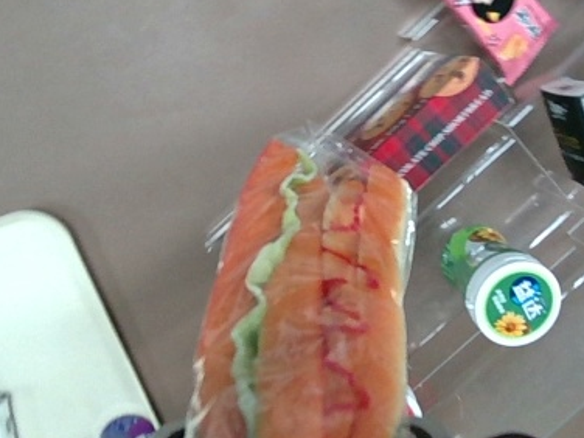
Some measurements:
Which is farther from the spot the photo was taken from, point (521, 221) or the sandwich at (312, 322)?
point (521, 221)
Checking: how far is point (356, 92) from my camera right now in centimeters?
48.2
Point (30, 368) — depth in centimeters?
53.6
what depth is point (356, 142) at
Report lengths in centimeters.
43.3
